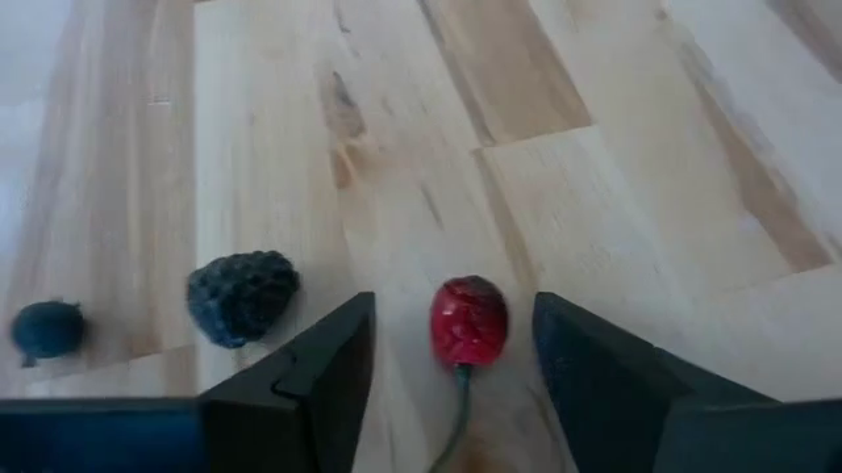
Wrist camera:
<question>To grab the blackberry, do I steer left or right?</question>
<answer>That's left.</answer>
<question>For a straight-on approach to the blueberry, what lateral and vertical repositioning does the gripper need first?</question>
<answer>Needs 10.5 cm left and 0.2 cm down to point at the blueberry.</answer>
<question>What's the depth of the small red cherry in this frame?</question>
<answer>Around 9.6 cm.</answer>
